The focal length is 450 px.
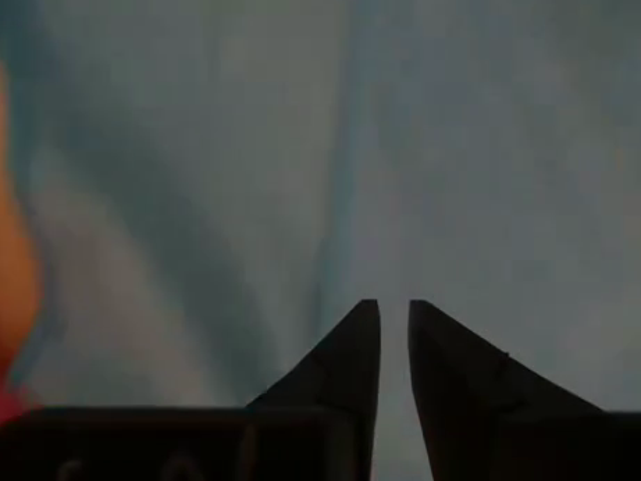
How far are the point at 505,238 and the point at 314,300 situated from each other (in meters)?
0.07

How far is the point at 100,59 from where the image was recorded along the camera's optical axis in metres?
0.14

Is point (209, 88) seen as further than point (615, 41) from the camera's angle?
No

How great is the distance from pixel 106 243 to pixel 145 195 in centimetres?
1.9

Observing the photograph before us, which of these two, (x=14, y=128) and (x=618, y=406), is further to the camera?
(x=618, y=406)

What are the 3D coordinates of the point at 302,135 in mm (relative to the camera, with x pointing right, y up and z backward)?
(-6, 34, -150)

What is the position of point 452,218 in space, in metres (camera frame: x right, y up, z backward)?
(0.047, 0.008, -0.157)

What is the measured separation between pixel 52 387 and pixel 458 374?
0.410ft

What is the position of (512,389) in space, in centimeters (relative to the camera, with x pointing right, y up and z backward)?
(2.7, -2.1, -6.1)

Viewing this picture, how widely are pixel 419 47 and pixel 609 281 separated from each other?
115mm

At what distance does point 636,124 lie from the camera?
167 millimetres

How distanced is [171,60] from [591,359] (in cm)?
18.3

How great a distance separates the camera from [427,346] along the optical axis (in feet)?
0.28

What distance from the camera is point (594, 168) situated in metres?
0.17

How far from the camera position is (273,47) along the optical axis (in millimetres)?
148

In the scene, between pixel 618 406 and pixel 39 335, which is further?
pixel 618 406

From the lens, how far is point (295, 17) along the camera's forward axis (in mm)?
149

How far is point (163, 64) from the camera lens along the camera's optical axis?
14.4 centimetres

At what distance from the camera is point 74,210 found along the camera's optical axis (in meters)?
0.14

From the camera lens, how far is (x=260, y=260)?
14.8 cm

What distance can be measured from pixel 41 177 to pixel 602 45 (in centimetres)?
20.1
